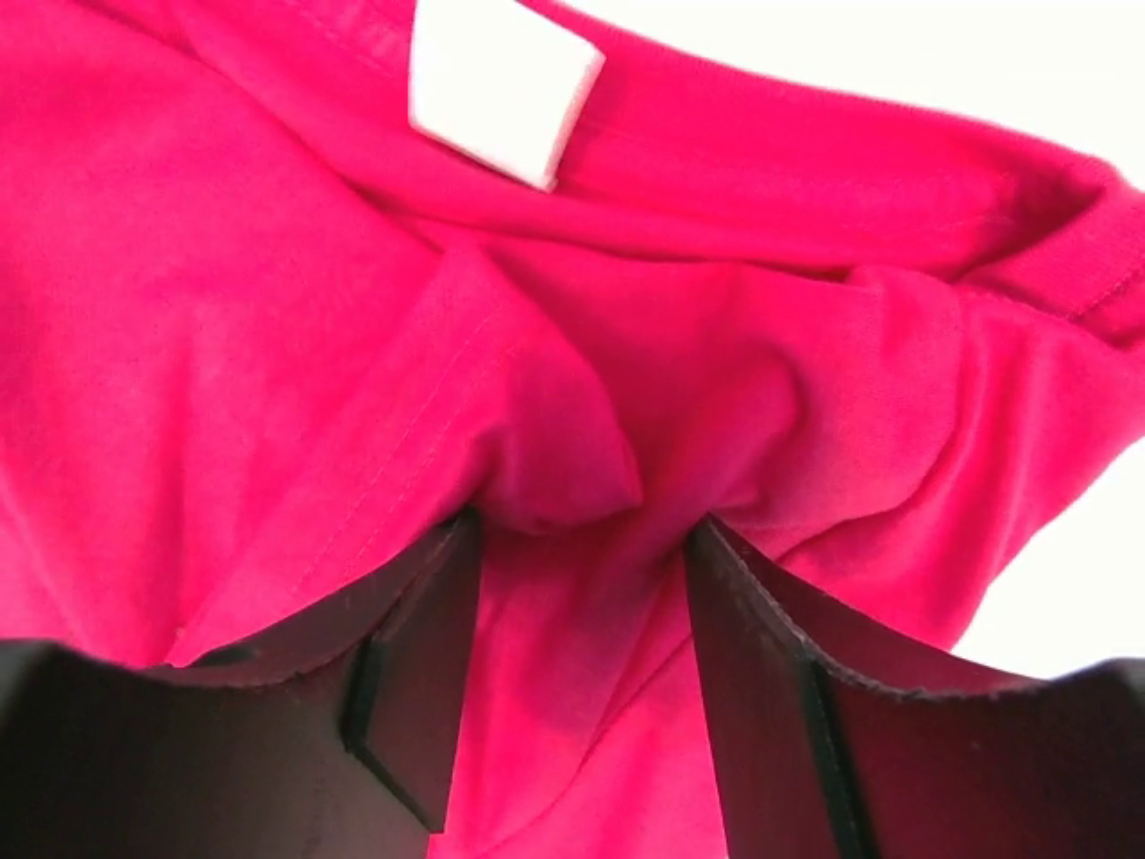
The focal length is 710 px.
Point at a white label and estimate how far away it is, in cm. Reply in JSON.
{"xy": [503, 79], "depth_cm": 12.1}
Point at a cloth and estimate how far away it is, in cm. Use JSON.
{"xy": [829, 321], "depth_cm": 12.9}
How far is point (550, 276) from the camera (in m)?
0.133
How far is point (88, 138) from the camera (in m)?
0.134
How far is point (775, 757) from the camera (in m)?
0.079
